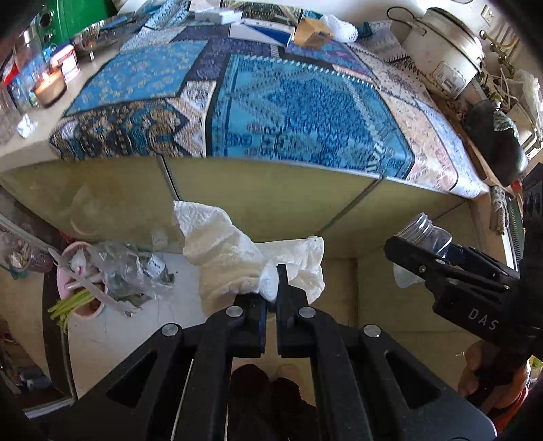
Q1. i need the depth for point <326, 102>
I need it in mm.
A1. 213

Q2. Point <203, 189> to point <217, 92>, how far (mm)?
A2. 155

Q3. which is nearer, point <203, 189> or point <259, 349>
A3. point <259, 349>

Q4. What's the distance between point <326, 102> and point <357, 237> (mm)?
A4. 440

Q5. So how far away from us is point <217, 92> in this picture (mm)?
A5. 184

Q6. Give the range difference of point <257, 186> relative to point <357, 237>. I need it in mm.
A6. -266

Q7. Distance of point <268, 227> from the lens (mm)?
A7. 466

